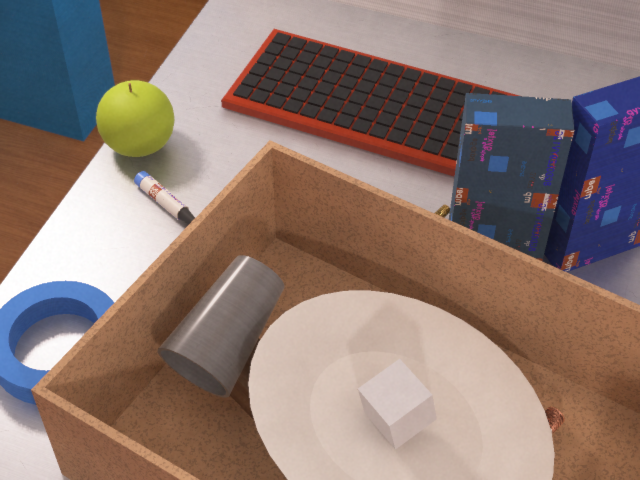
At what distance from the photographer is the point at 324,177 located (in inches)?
35.47

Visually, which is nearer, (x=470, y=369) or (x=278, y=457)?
(x=278, y=457)

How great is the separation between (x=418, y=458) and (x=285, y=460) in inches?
4.35

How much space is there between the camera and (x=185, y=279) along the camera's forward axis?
0.88 m

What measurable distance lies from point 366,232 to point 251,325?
149mm

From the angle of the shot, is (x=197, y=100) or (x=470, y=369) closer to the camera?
(x=470, y=369)

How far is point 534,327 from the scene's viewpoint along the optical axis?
87.8 cm

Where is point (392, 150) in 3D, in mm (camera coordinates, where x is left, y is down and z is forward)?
(-72, -89, 1066)

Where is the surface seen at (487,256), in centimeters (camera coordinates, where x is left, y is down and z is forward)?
(-13.3, 1.3, 85.2)

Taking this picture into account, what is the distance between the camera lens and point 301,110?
1097mm

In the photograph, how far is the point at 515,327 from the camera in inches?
35.12

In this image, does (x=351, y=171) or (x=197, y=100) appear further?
(x=197, y=100)

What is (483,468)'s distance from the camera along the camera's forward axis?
79.7 cm

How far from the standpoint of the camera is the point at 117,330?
2.662 feet

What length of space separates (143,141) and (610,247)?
0.45 meters

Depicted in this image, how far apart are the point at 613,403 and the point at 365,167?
0.34 metres

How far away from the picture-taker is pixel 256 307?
83.1 cm
